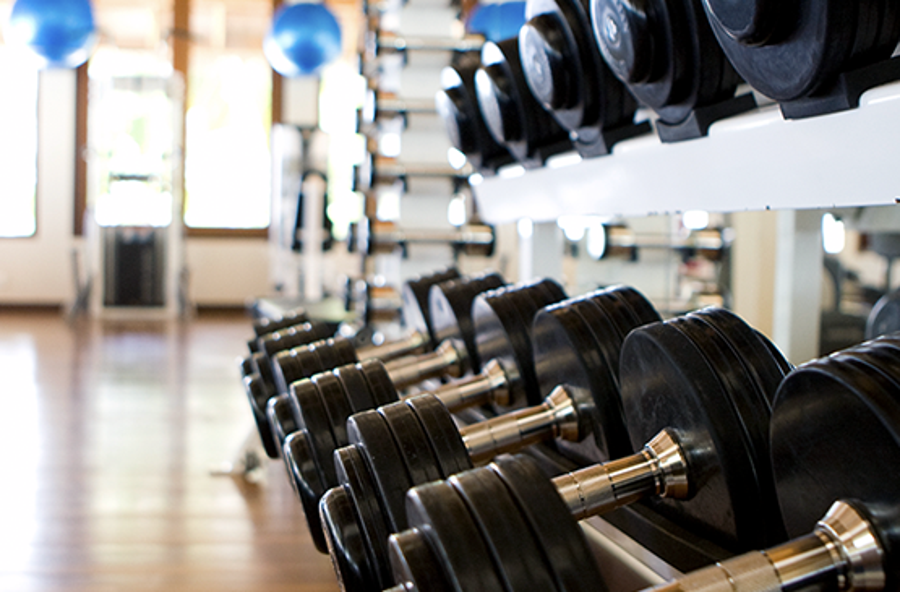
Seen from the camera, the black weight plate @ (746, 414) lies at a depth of 97 centimeters.
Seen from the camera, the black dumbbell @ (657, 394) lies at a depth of 104 centimeters.
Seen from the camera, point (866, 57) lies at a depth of 88 centimeters.
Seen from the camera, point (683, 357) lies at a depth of 100 centimeters.
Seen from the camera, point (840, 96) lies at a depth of 89 centimeters.
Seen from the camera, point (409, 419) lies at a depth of 102 centimeters.
